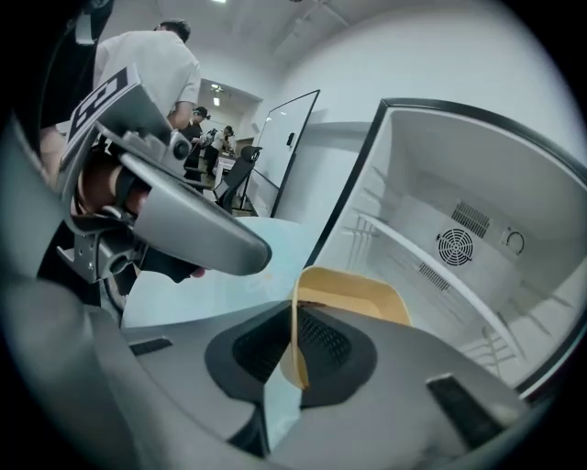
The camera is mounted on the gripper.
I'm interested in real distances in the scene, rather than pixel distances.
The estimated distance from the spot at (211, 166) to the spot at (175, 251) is 4.60 metres.
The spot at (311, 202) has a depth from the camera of 1.23 metres.
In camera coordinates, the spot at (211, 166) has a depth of 3.49 metres.
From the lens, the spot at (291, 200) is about 1.51 metres away.
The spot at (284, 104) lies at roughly 1.26 metres from the camera.
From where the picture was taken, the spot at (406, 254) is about 0.30 metres away.
